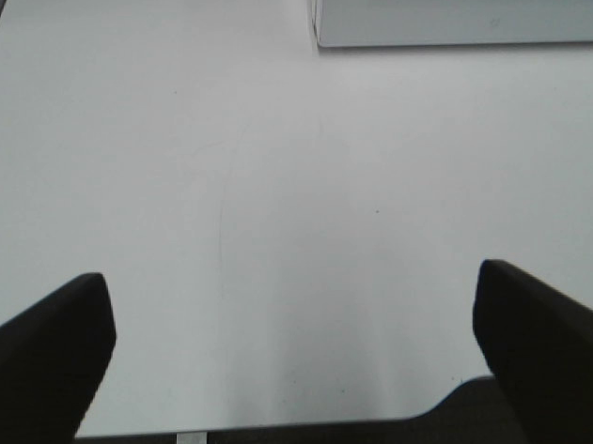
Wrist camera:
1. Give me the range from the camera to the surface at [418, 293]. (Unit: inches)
about 14.3 inches
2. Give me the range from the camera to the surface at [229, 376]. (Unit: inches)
about 13.0 inches
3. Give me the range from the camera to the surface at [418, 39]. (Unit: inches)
about 18.7 inches
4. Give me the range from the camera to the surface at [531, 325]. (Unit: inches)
about 3.9 inches
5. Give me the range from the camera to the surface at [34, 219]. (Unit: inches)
about 15.3 inches
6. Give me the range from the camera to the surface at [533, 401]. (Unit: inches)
about 4.0 inches
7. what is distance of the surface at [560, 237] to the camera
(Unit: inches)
about 15.3 inches
